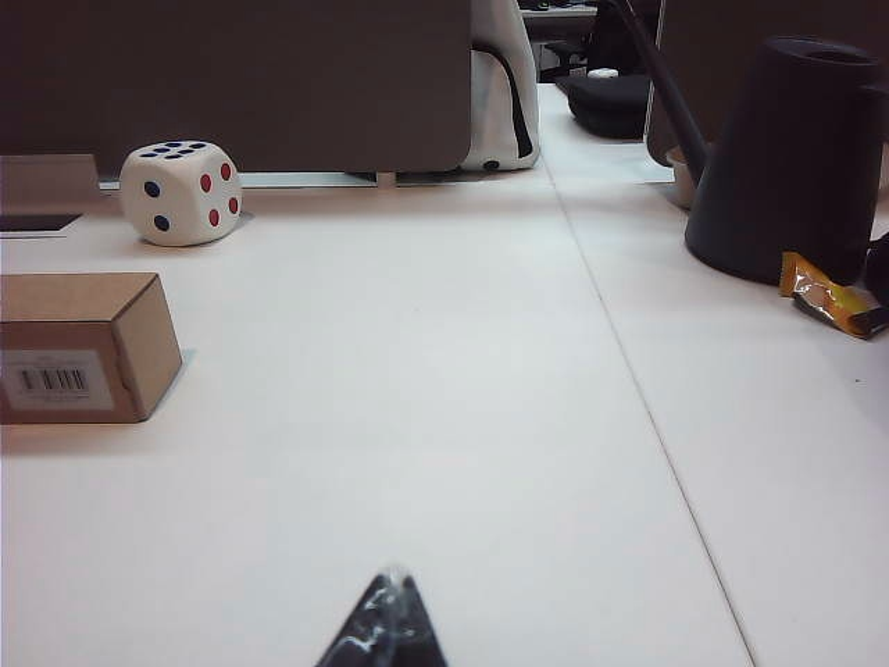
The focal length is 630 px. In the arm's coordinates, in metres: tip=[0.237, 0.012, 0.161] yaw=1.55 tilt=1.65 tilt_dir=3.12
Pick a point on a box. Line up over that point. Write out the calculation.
Box: pixel (88, 339)
Spot straight below the gripper: below the picture
Offset right in the picture ~ -0.194 m
Offset up in the picture ~ 0.229 m
Picture right, in the arm's axes = (cos(yaw), sin(yaw)) = (cos(1.55), sin(1.55)) = (0.021, 1.000)
Picture up, in the arm's axes = (-sin(yaw), cos(yaw)) = (-1.000, 0.021)
Move = offset right * picture right + offset up * picture up = -0.194 * (0.021, 1.000) + 0.229 * (-1.000, 0.021) = (-0.233, -0.189) m
Target = tip + move = (0.237, 0.012) + (-0.233, -0.189) = (0.004, -0.177) m
Distance to move = sqrt((-0.233)**2 + (-0.189)**2) = 0.300 m
Lined up before the move (within 0.02 m)? 0.300 >= 0.02, so no
